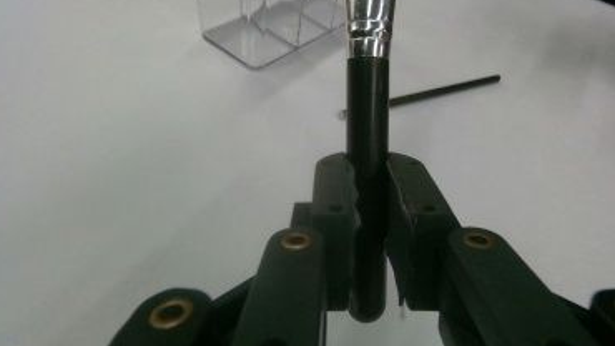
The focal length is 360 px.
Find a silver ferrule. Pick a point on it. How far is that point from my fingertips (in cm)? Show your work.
Where the fingertips would meet: at (363, 185), depth ≈ 11.4 cm
Silver ferrule: at (368, 17), depth ≈ 8.4 cm
Forward = object depth − fingertip depth = 8.4 − 11.4 = -3.0 cm
Right of the fingertips ≈ -0.1 cm
Down from the fingertips ≈ -4.1 cm
Straight-line distance = √(forward² + right² + down²) = √((-3.0)² + (-0.1)² + (-4.1)²) = 5.1 cm
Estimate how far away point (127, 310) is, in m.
0.139
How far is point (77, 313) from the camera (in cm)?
13.6
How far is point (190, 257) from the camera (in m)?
0.157
